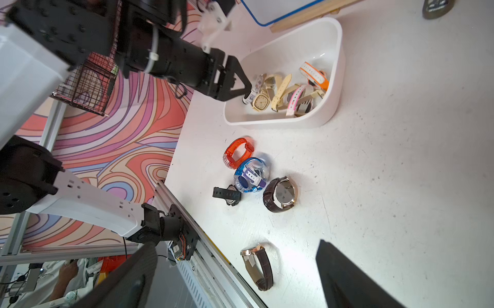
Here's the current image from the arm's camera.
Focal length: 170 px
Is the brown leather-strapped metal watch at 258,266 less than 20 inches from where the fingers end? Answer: yes
